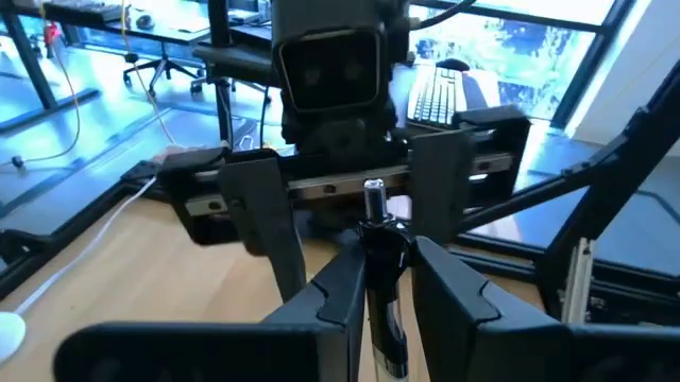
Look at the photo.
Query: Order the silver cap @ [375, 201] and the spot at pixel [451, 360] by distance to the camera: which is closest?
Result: The spot at pixel [451, 360].
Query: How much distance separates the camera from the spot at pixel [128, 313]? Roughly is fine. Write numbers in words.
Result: Forty-four centimetres.
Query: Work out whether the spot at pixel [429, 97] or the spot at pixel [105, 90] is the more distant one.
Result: The spot at pixel [105, 90].
